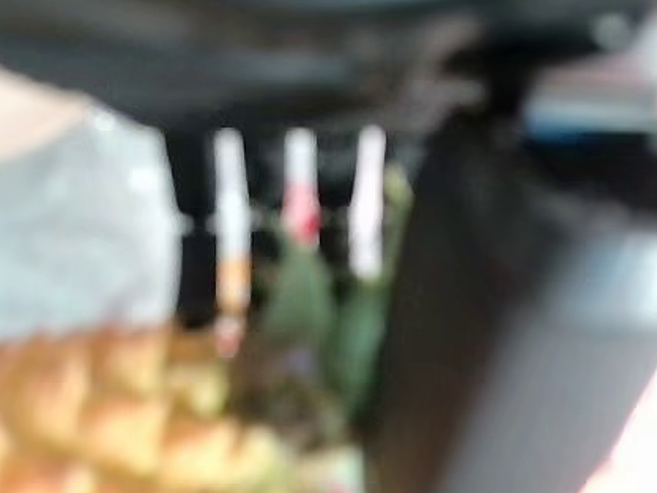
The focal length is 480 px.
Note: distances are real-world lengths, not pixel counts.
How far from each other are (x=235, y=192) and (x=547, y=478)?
0.306ft

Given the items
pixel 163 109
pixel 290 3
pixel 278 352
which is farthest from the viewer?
pixel 278 352

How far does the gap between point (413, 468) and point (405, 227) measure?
3.5 centimetres

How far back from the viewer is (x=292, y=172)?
144 mm

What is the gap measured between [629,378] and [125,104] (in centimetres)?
6.9

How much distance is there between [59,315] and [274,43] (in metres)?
0.65

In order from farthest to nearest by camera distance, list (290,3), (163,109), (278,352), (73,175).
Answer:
(73,175)
(278,352)
(163,109)
(290,3)

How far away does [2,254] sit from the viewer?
51.1 centimetres

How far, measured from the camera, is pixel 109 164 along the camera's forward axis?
570mm

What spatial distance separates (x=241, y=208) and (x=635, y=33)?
0.09 meters

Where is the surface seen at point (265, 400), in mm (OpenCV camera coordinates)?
(-12, 30, 91)

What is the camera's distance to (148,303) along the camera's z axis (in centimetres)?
70.9

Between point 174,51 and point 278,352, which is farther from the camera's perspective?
point 278,352

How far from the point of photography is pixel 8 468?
0.228 feet

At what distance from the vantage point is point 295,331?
0.10 metres

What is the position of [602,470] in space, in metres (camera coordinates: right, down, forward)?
(0.035, 0.029, 0.062)

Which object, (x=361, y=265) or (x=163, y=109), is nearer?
(x=163, y=109)

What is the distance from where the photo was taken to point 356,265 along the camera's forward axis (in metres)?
0.12

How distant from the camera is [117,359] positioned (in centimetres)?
8.8

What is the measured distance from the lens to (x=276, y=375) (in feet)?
0.31

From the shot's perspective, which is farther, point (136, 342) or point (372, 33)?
point (136, 342)

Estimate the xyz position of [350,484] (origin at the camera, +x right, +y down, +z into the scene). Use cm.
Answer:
(0.4, 4.6, 8.9)
